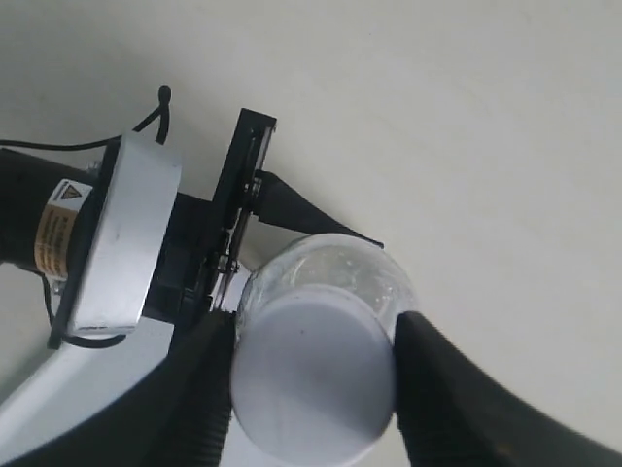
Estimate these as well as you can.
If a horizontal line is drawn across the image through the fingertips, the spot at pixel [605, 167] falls above it.
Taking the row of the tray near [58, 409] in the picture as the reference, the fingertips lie above it.
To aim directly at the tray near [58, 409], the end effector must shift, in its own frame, down.
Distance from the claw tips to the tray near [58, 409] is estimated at 31.7 cm.
